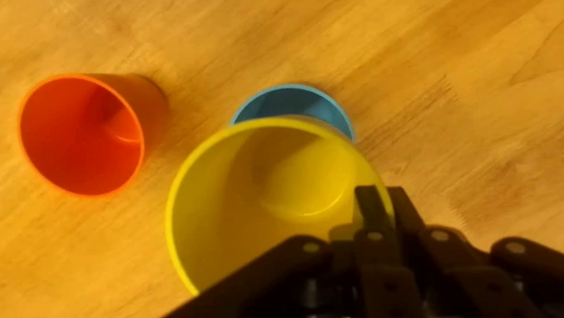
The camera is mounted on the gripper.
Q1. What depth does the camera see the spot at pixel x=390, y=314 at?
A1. The depth of the spot at pixel x=390, y=314 is 3.4 inches.

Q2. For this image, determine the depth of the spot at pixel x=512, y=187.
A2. The depth at the spot at pixel x=512, y=187 is 13.9 inches.

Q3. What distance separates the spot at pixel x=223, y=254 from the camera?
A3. The spot at pixel x=223, y=254 sits 7.3 inches from the camera.

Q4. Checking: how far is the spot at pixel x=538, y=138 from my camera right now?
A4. The camera is separated from the spot at pixel x=538, y=138 by 13.4 inches.

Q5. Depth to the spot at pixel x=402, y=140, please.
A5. The spot at pixel x=402, y=140 appears at a camera distance of 13.7 inches.

